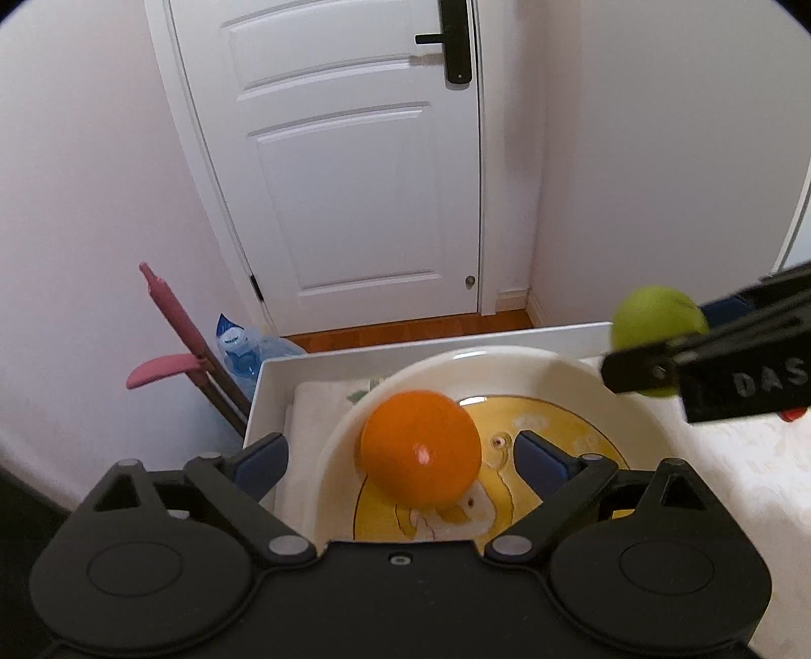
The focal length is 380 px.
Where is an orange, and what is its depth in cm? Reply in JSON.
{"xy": [420, 448], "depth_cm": 16.7}
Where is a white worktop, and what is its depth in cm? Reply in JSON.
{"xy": [283, 366], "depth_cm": 23.6}
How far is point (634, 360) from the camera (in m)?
0.116
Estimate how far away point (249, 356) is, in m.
0.750
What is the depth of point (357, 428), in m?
0.201
